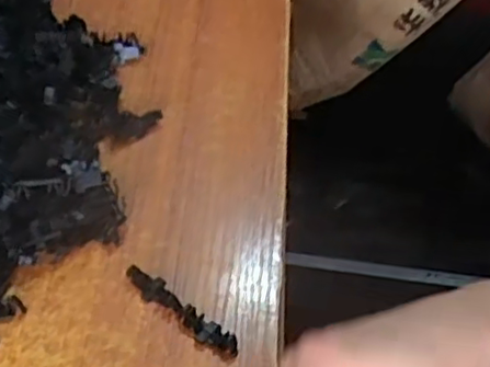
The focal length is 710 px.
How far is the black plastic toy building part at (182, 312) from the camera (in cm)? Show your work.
Edge pixels: (126, 269), (237, 355)
Physical span ≈ 7.1 cm
Apparent span = √((237 - 126)² + (355 - 269)²) = 140 px
Depth = focal length × physical span / apparent span = 710 × 7.1 / 140 = 36.0 cm
